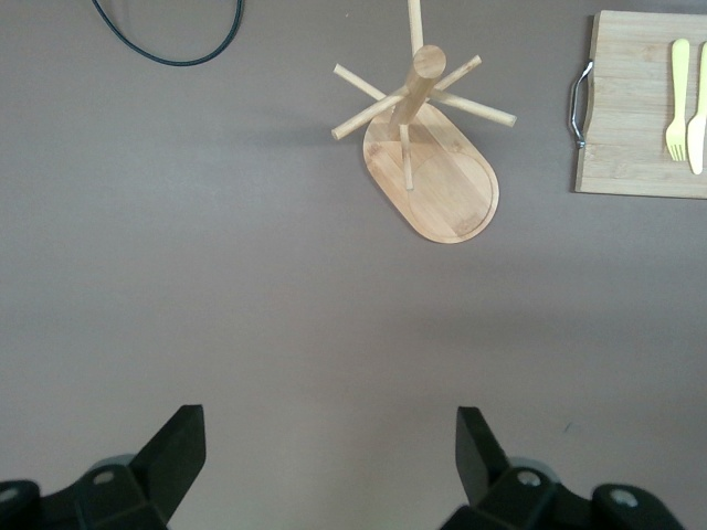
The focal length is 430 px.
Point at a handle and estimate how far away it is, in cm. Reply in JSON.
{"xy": [681, 46], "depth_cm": 56.8}
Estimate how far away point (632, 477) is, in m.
0.672
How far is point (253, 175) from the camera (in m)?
0.609
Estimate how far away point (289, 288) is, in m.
0.630
